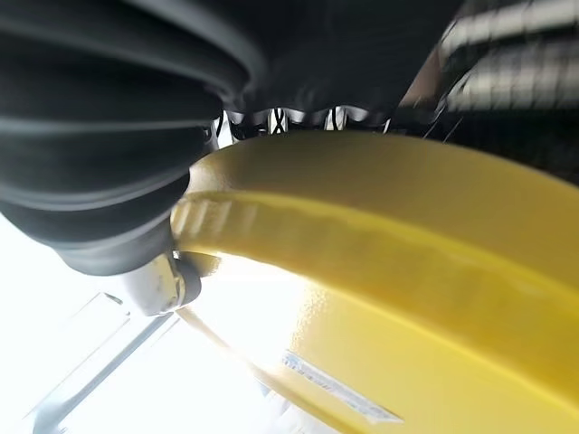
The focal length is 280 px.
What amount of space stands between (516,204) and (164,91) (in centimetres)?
7.7

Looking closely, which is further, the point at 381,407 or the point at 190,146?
the point at 381,407

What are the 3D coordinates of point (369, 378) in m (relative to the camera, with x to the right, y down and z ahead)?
(0.040, 0.063, 0.123)

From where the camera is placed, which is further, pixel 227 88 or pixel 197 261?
pixel 197 261

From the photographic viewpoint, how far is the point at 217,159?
9.4cm

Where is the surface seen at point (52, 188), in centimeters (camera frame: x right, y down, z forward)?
(-3.8, -0.8, 4.9)

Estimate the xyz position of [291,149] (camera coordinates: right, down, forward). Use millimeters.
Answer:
(5, -25, 84)

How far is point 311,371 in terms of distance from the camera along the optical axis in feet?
0.487

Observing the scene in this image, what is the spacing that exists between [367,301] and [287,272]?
0.064ft

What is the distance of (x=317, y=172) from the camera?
0.250ft

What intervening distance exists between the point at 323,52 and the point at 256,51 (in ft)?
0.051

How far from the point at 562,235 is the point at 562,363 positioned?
0.026 m

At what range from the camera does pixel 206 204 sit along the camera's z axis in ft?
0.284

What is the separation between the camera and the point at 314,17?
56mm

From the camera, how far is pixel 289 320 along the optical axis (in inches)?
4.56

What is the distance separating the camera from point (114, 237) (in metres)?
0.061

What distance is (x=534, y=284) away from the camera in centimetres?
5.6

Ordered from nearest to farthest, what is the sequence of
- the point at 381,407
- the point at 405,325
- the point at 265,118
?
the point at 405,325 < the point at 265,118 < the point at 381,407

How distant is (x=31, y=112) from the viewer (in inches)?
1.61

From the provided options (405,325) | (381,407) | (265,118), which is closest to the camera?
(405,325)

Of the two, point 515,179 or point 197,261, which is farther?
point 197,261
